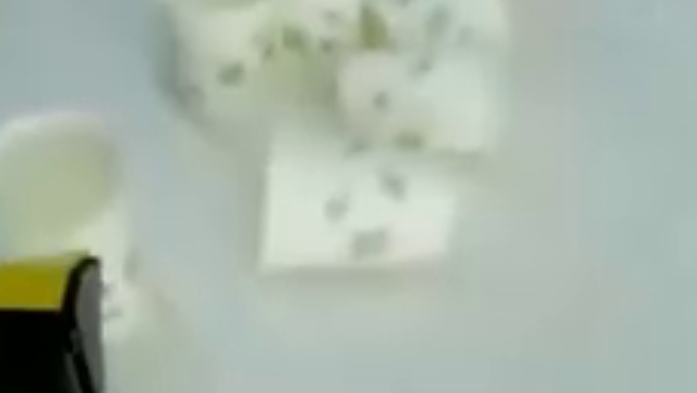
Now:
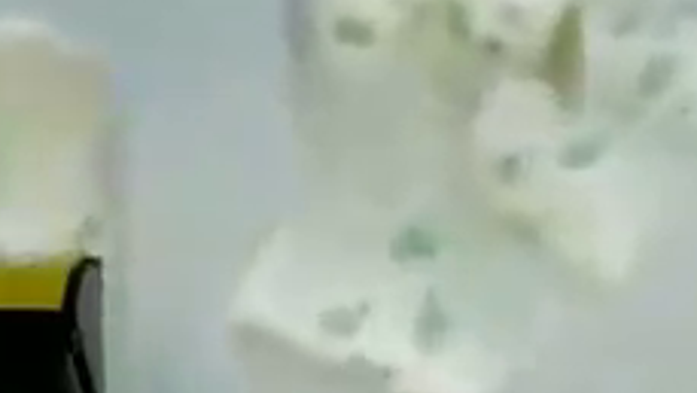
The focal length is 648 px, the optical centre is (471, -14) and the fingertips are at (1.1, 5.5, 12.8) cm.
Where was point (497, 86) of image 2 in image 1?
[343, 65]
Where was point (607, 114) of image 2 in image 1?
[422, 48]
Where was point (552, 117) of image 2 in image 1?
[390, 60]
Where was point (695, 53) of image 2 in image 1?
out of view
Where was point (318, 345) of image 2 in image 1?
[330, 241]
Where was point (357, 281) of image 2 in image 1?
[334, 179]
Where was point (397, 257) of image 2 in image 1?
[352, 156]
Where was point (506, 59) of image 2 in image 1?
[339, 49]
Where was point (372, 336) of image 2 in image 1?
[356, 213]
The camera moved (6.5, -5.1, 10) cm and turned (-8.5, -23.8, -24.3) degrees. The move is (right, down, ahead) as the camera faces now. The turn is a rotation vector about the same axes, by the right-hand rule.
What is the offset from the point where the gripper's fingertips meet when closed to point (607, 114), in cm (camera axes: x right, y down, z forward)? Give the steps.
Match in image 1: (422, 48)
Lens distortion: small
Without the rotation = (422, 48) rotated by (8.5, 23.8, 24.3) degrees = (690, -14)
Disparity in y = -14 − 114 = -128 px
Pixels from centre = -14 − (-14) = 0 px
Depth = (focal length × move down − pixels from centre × move ahead) ÷ disparity = (648 × (-5.1) − 0 × 10) ÷ (-128) = (-3304.8 − 0) ÷ (-128) = -3304.8 ÷ (-128) = 25.8 cm
Right of the camera ≈ 5.6 cm
Down from the camera ≈ 5.3 cm
From the fingertips = (right, down, depth) − fingertips = (5.6, 5.3, 25.8) − (1.1, 5.5, 12.8) = (4.5, -0.2, 13.0) cm
Would closing now pinch that exact spot? no
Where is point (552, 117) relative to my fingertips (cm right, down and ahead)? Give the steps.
Match in image 1: (390, 60)
Lens distortion: small
Without the rotation = (390, 60) rotated by (8.5, 23.8, 24.3) degrees = (653, -17)
Disparity in y = -17 − 117 = -134 px
Pixels from centre = -17 − (-14) = -3 px
Depth = (focal length × move down − pixels from centre × move ahead) ÷ disparity = (648 × (-5.1) − (-3) × 10) ÷ (-134) = (-3304.8 − (-30)) ÷ (-134) = -3274.8 ÷ (-134) = 24.4 cm
Right of the camera = (x − centre x) × depth ÷ focal length = (552 − 471) × 24.4 ÷ 648 = 3.0 cm
Down from the camera = (y − centre y) × depth ÷ focal length = (117 − (-14)) × 24.4 ÷ 648 = 4.9 cm
From the fingertips = (right, down, depth) − fingertips = (3.0, 4.9, 24.4) − (1.1, 5.5, 12.8) = (1.9, -0.6, 11.6) cm
Would closing now pinch that exact spot? no
